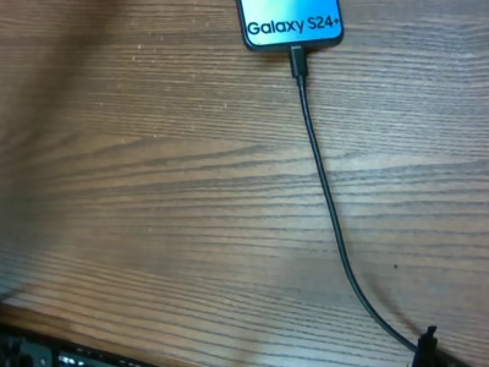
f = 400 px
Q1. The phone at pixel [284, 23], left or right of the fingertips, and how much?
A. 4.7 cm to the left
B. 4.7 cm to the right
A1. B

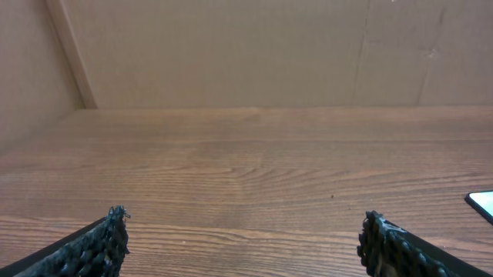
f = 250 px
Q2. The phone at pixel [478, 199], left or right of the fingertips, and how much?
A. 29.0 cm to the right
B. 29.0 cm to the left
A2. A

